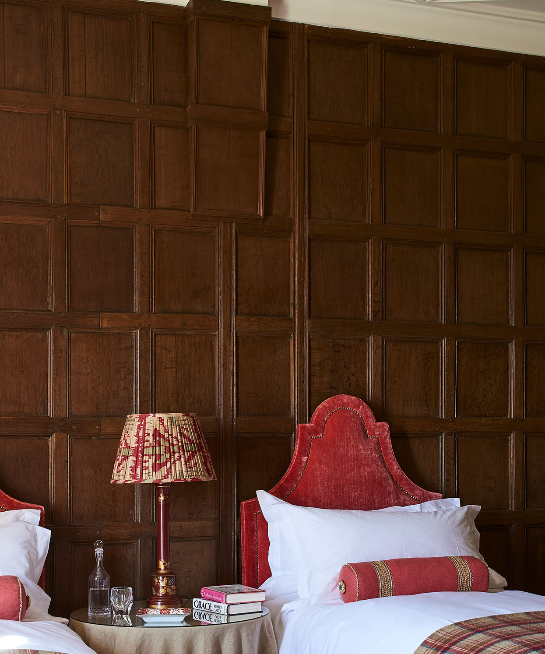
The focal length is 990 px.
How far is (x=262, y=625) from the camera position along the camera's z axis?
3.54 metres

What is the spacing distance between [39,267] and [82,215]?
10.9 inches

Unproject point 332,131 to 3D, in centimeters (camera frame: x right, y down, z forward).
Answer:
(27, -86, 442)

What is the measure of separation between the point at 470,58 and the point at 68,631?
10.3 feet

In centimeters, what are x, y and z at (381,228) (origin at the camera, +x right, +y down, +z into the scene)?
(49, -44, 446)

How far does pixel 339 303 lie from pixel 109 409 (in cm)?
112

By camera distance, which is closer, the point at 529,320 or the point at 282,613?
the point at 282,613

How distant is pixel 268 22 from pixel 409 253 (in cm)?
116

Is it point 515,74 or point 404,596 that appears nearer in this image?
point 404,596

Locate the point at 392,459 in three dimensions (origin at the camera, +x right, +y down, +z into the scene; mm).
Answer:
(524, 578, 4270)

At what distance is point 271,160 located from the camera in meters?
4.34

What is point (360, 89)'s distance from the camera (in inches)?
177

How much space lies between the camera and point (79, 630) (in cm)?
340

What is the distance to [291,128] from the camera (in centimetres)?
437

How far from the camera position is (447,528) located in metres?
3.93

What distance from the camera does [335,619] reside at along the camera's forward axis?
332 centimetres

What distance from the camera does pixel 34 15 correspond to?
4072 millimetres

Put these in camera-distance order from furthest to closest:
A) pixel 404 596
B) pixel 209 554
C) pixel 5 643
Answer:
pixel 209 554, pixel 404 596, pixel 5 643

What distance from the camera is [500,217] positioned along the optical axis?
4.65 meters

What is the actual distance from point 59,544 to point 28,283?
104 cm

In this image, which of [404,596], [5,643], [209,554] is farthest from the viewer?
[209,554]

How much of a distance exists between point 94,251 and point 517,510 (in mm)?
2243

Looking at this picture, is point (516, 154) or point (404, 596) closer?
point (404, 596)
